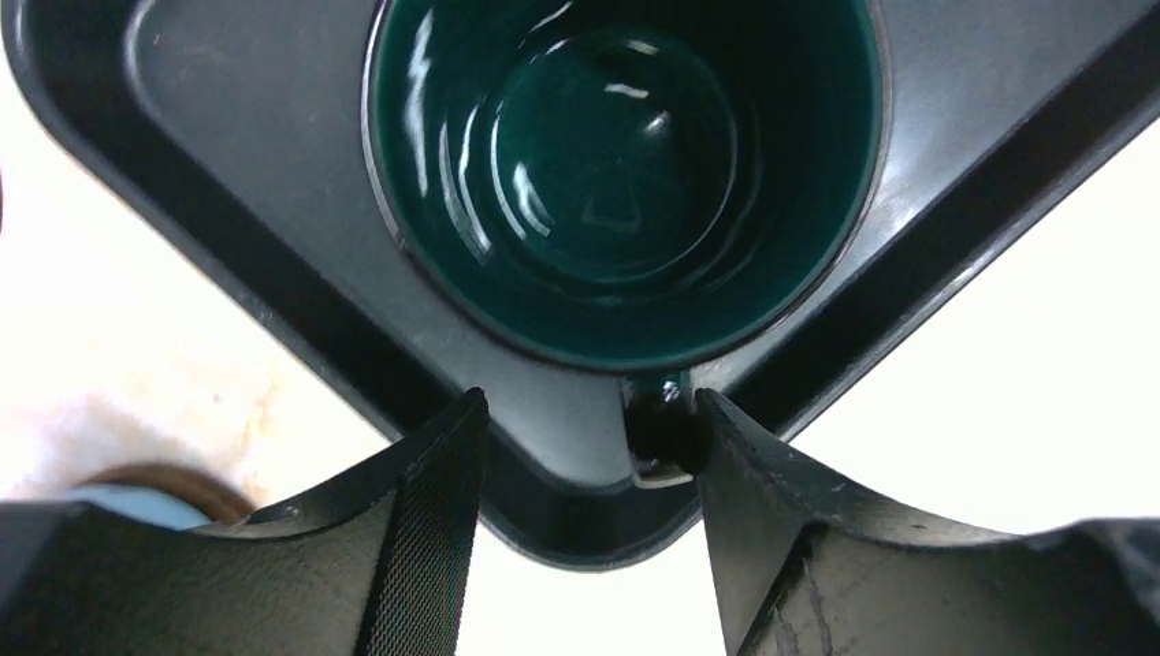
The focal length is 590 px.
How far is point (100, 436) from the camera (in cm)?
20.4
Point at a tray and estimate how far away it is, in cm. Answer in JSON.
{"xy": [190, 94], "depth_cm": 18.1}
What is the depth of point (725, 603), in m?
0.114
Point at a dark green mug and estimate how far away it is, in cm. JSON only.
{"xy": [621, 144], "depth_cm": 16.0}
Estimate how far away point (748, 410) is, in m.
0.187
